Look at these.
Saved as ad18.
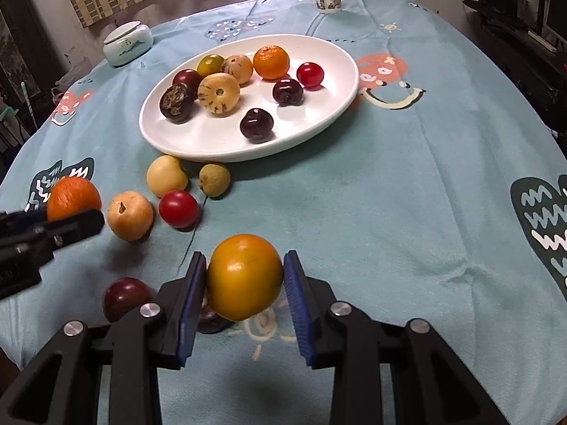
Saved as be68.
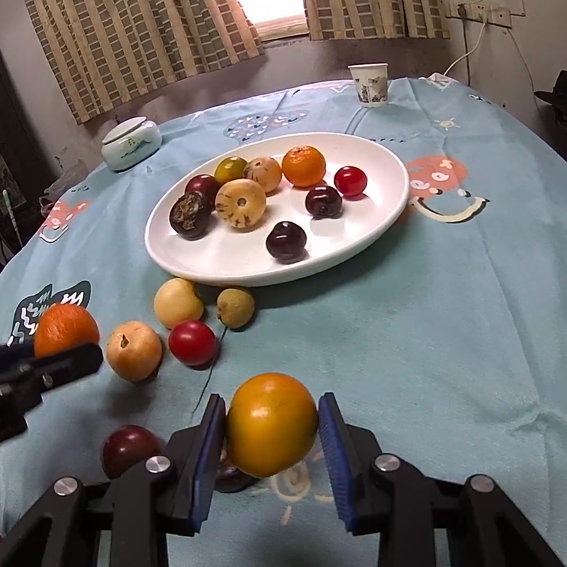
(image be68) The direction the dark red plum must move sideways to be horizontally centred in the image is right.
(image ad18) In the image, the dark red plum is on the left.
